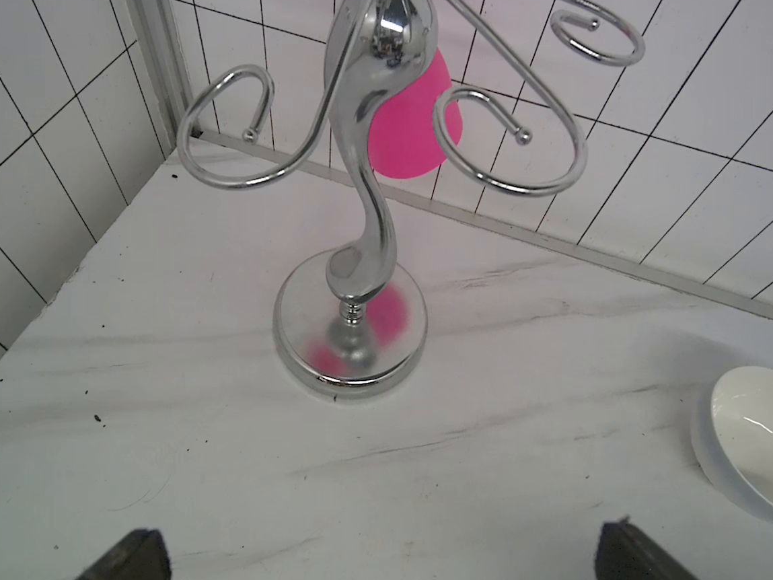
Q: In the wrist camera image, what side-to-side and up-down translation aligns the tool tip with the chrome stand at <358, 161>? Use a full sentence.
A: Centering the claw on the chrome stand at <358, 161> means moving it 0 cm left and 3 cm up.
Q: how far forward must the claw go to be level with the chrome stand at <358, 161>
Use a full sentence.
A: The chrome stand at <358, 161> lies ahead of the gripper tips, along the gripper axis, by 22 cm.
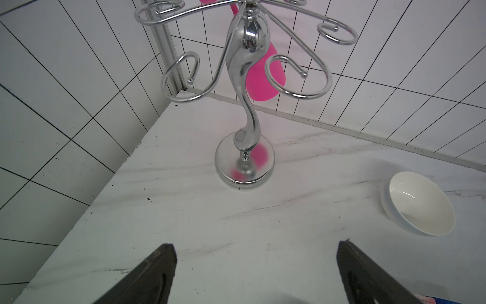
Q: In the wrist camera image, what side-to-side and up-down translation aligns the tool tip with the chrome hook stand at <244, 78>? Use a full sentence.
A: Centering the claw on the chrome hook stand at <244, 78> means moving it 1 cm left and 7 cm up.
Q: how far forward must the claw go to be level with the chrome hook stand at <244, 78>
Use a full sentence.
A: The chrome hook stand at <244, 78> lies ahead of the gripper tips, along the gripper axis, by 19 cm.
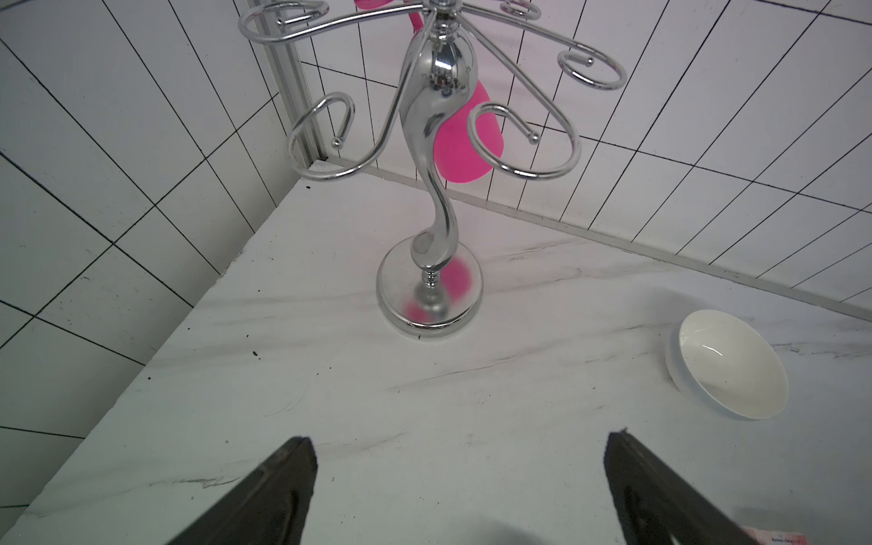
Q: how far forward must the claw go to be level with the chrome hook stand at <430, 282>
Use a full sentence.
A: The chrome hook stand at <430, 282> lies ahead of the gripper tips, along the gripper axis, by 29 cm.
